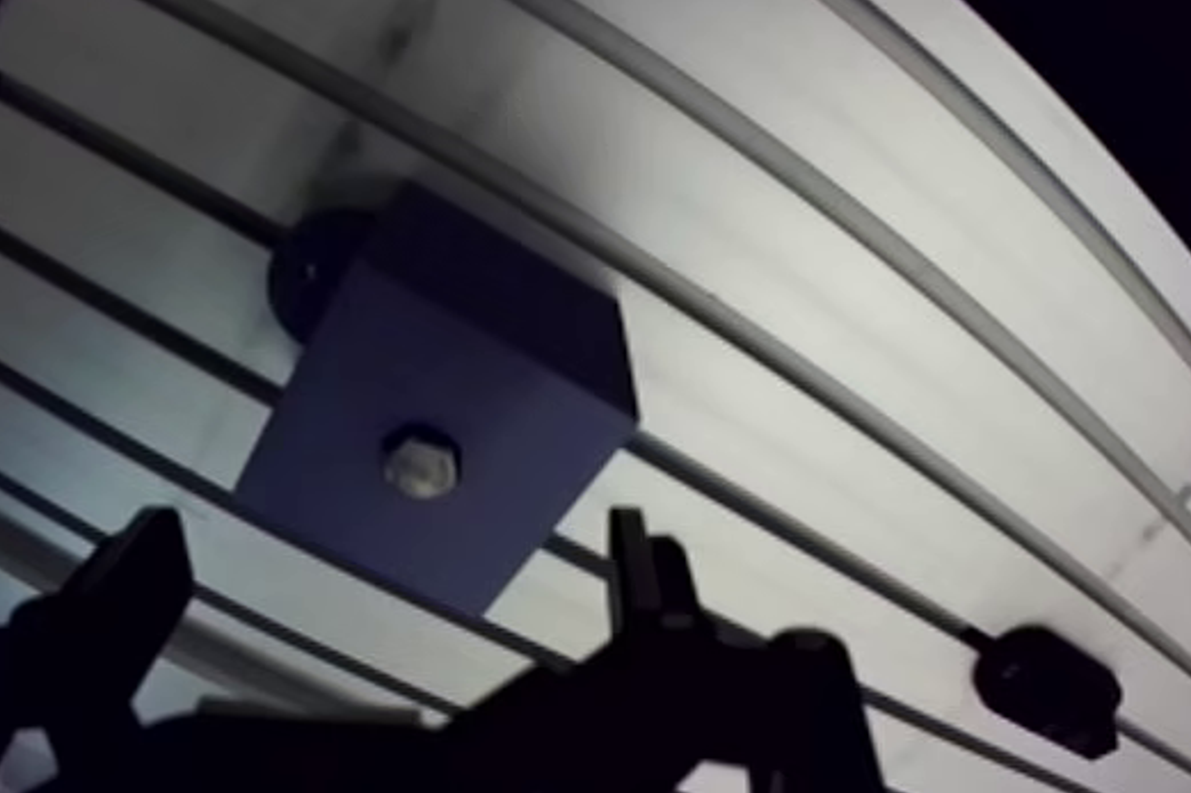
Measured in real life, the narrower of the small metal bolt seen at (421,460) and the blue cube-shaped block seen at (469,343) is the small metal bolt.
For the blue cube-shaped block seen at (469,343) to end up where the small metal bolt seen at (421,460) is, the camera-frame move is 1 cm left, 3 cm down and 1 cm forward.
